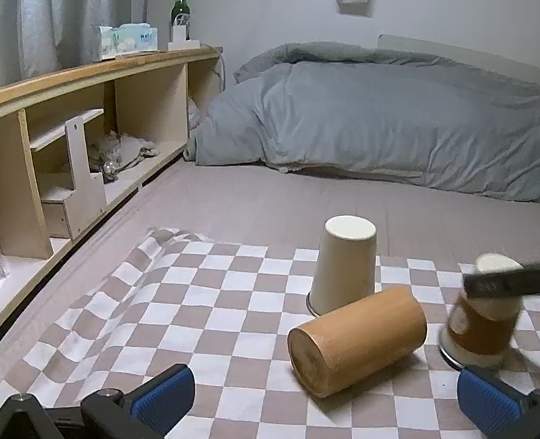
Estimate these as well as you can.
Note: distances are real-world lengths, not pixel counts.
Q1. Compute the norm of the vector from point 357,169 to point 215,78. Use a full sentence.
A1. The real-world distance between point 357,169 and point 215,78 is approximately 70.0 cm.

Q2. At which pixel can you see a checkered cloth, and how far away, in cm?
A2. 199,322, 42.6 cm

